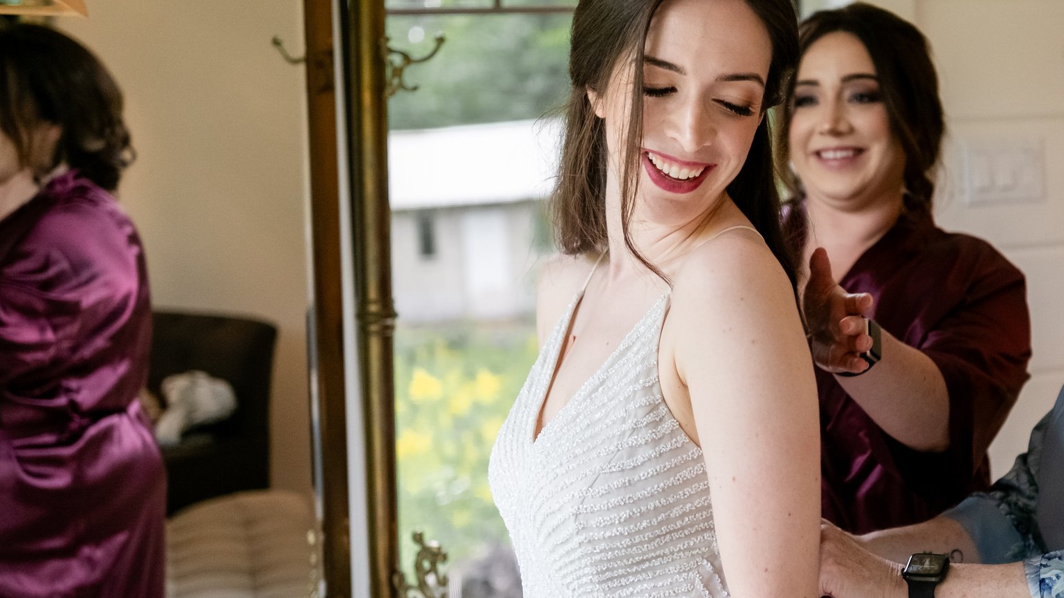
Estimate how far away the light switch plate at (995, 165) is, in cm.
262.7
